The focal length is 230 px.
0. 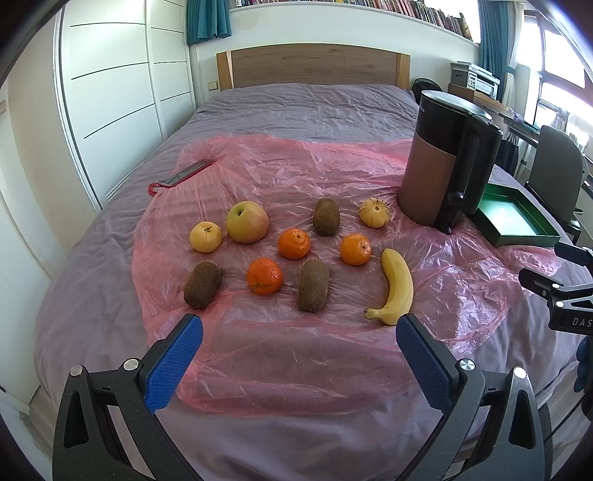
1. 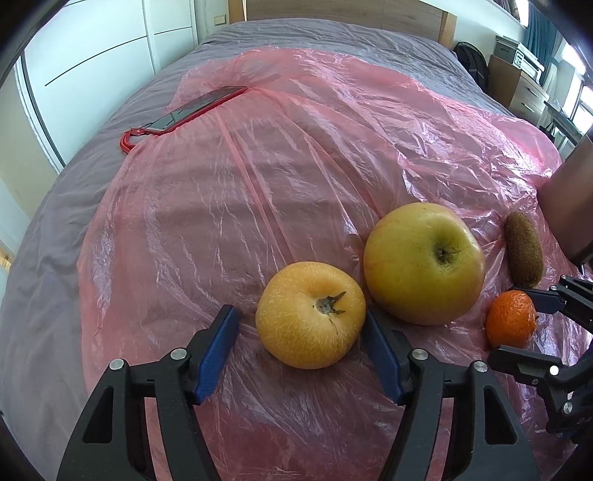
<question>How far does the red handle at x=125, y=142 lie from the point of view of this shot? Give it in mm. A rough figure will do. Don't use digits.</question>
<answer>Two hundred nine millimetres.</answer>
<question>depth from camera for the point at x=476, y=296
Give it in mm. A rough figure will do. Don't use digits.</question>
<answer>Eighty-seven millimetres.</answer>
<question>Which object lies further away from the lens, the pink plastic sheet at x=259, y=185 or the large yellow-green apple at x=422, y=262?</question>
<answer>The pink plastic sheet.</answer>
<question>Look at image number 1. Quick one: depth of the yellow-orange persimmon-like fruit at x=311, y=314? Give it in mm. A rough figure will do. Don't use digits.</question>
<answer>Ninety millimetres.</answer>
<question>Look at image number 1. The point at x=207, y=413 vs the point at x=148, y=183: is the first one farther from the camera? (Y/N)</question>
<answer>N.</answer>
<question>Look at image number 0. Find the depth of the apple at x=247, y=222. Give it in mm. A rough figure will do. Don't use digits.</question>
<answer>Three hundred thirty-three millimetres.</answer>
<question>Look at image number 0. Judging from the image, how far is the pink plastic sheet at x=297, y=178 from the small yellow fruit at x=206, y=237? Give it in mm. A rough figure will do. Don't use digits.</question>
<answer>Two hundred nineteen millimetres.</answer>
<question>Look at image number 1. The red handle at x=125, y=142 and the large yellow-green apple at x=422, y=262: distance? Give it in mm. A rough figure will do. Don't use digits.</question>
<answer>Three hundred thirty-six millimetres.</answer>
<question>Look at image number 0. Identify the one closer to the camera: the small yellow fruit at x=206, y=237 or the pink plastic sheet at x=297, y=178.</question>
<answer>The small yellow fruit.</answer>
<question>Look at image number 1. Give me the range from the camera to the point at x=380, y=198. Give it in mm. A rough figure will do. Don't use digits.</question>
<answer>One hundred forty-four millimetres.</answer>
